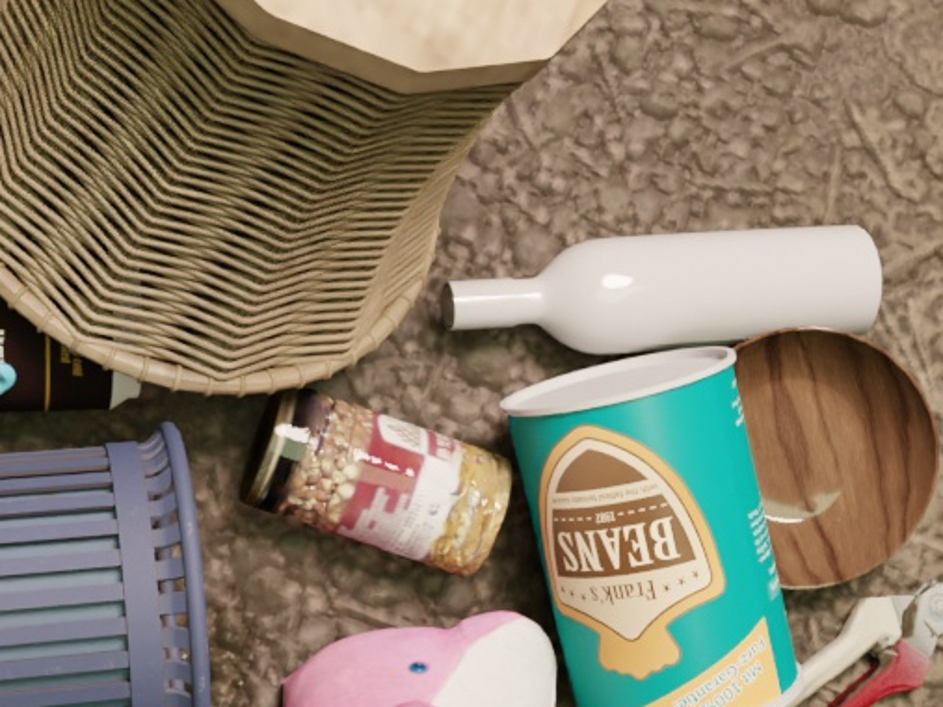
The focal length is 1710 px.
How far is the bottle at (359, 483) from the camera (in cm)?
73.2
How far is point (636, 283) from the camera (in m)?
0.742
